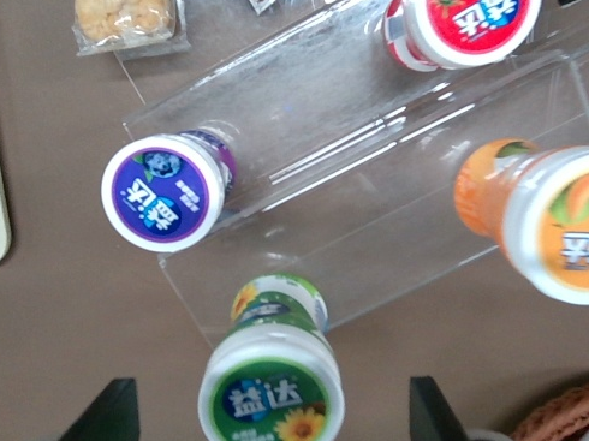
What's the difference between how far pixel (346, 28) is and how far the green gum seen at (271, 395) is from the camera?
[A] 18.6 centimetres
[B] 12.4 centimetres
[A] 18.6 centimetres

closer one? pixel (112, 237) / pixel (543, 5)
[A] pixel (543, 5)
[B] pixel (112, 237)
[A] pixel (543, 5)

Tell me how far into the scene pixel (69, 158) sits, measured from the camera.
[A] 38.5 centimetres
[B] 18.6 centimetres
[A] 38.5 centimetres

Depth of pixel (547, 329) from the viewer?
[A] 28.5 centimetres
[B] 41.1 centimetres
[C] 59.2 centimetres
[B] 41.1 centimetres

how far is it pixel (346, 28) to the green gum seen at (271, 395)
[A] 15.0 centimetres
[B] 28.7 centimetres
[B] 28.7 centimetres

